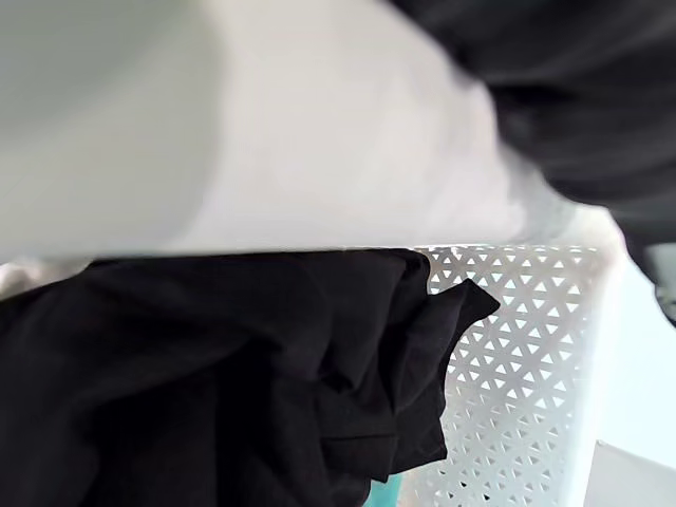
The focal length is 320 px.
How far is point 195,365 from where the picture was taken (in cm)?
7.5

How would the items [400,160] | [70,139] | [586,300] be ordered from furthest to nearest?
1. [586,300]
2. [400,160]
3. [70,139]

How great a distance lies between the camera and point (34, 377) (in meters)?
0.061

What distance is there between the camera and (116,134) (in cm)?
3.9

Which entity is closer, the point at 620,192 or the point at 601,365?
the point at 620,192

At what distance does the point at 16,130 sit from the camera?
0.119 feet

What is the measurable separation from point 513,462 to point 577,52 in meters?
0.233

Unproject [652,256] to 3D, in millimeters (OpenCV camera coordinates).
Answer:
(79, -2, 81)

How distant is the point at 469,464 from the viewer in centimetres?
21.7

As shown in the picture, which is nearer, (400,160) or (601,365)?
(400,160)

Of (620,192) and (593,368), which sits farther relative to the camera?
(593,368)

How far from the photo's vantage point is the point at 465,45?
1.82 inches

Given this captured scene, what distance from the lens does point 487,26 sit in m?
0.041

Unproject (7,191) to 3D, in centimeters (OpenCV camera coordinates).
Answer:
(-4.2, -0.9, 3.9)

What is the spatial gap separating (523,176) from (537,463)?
192 mm

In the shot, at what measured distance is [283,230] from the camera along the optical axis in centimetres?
5.8

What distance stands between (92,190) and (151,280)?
37 mm

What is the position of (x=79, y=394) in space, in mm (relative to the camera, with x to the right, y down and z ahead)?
(-54, 26, 64)

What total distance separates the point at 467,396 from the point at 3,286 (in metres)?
0.232

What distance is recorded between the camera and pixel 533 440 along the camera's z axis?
0.191 meters

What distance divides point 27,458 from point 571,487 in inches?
9.32

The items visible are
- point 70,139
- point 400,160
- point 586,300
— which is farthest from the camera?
point 586,300

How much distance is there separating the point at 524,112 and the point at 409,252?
0.342ft
